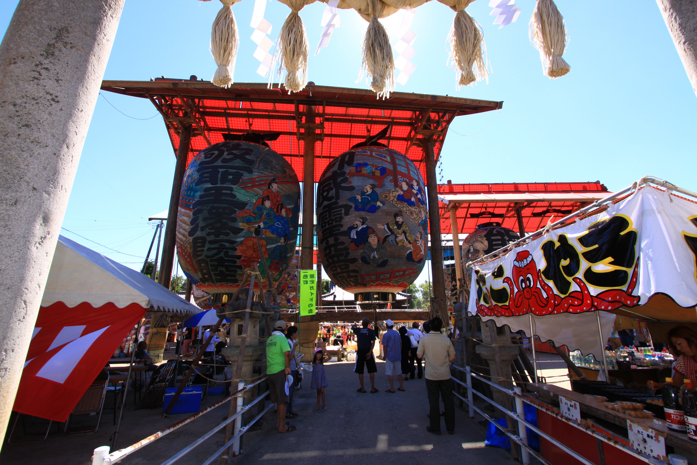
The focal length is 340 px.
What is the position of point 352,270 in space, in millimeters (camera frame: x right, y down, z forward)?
(108, 905, 8062)

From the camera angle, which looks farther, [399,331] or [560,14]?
[399,331]

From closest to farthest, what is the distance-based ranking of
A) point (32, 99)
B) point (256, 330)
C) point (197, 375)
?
point (32, 99), point (256, 330), point (197, 375)

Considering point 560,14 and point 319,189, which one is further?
point 319,189

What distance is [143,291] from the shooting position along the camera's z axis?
178 inches

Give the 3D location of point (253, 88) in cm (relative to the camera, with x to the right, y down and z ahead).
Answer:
(-257, -388, 904)

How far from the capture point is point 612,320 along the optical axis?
4.61 m

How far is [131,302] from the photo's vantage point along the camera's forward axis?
404cm

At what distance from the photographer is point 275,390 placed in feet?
14.3

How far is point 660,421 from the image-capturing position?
7.34 ft

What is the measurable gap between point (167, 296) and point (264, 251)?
2186 millimetres

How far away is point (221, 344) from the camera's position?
9.93 m

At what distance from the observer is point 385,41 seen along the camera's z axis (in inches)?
113

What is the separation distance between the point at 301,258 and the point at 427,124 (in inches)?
238

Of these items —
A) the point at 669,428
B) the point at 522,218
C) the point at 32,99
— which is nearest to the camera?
the point at 32,99

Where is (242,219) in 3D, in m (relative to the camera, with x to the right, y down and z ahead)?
(-2.32, -0.28, 7.38)

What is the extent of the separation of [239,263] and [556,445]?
6.21 m

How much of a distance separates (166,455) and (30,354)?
5.72ft

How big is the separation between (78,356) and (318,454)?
2.61m

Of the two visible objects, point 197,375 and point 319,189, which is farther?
point 319,189

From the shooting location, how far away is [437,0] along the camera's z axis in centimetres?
311

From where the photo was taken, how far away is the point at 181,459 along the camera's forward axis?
3619 millimetres

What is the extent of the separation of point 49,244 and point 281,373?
3.42m
